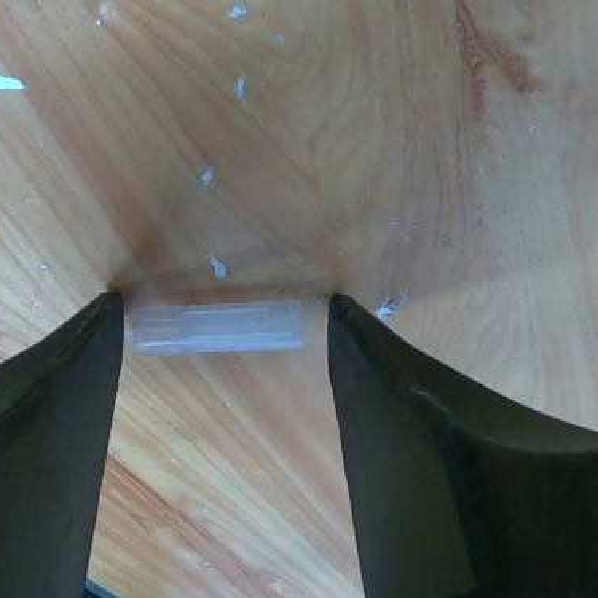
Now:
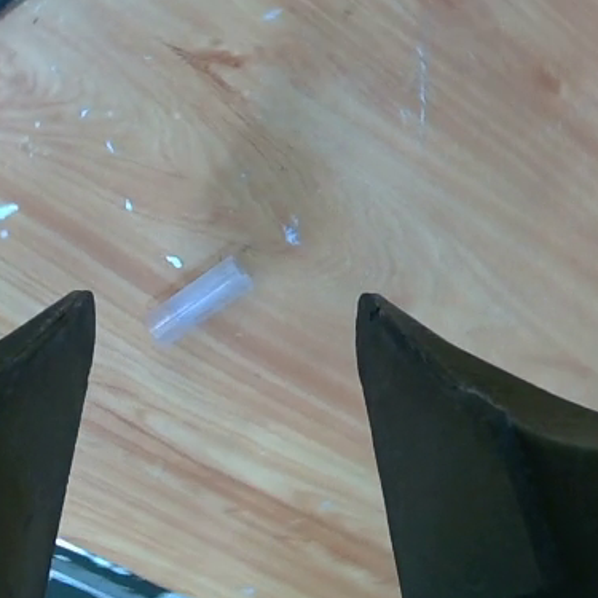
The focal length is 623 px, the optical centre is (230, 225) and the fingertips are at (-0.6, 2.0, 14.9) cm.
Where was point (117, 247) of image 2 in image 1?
[147, 213]
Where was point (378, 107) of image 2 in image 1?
out of view
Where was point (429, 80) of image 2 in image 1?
out of view
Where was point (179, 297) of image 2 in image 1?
[200, 316]
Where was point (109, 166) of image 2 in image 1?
[216, 112]
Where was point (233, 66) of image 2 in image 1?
[515, 86]
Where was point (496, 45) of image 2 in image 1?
out of view
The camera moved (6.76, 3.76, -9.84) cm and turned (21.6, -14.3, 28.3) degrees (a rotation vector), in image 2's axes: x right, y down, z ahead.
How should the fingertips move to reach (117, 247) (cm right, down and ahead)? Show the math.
Match in image 1: (147, 213)
Lens distortion: small
With the camera's turn undone = (147, 213) rotated by (-21.6, 14.3, -28.3) degrees = (364, 454)
Shift in x = 364 - 117 = 247 px
Pixels from centre = 364 - 230 = 134 px
Depth = (focal length * move right - pixels from centre * move ahead) / shift = (623 * 6.76 - 134 * (-9.84)) / 247 = (4211.48 - (-1318.56)) / 247 = 5530.04 / 247 = 22.4 cm
Right of the camera = (x - centre x) * depth / focal length = (117 - 230) * 22.4 / 623 = -4.1 cm
Down from the camera = (y - centre y) * depth / focal length = (247 - 225) * 22.4 / 623 = 0.8 cm
From the fingertips = (right, down, depth) - fingertips = (-4.1, 0.8, 22.4) - (-0.6, 2.0, 14.9) = (-3.5, -1.2, 7.5) cm
If I closed now, would that point be between the fingertips? no
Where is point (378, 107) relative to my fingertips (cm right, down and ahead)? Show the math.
Match in image 1: out of view, so can't triangulate
Depth: about 20.6 cm
Right of the camera = (x - centre x) * depth / focal length = (378 - 230) * 20.6 / 623 = 4.9 cm
Down from the camera = (y - centre y) * depth / focal length = (107 - 225) * 20.6 / 623 = -3.9 cm
From the fingertips = (right, down, depth) - fingertips = (4.9, -3.9, 20.6) - (-0.6, 2.0, 14.9) = (5.5, -5.9, 5.7) cm
If I closed now, would that point be between the fingertips? no
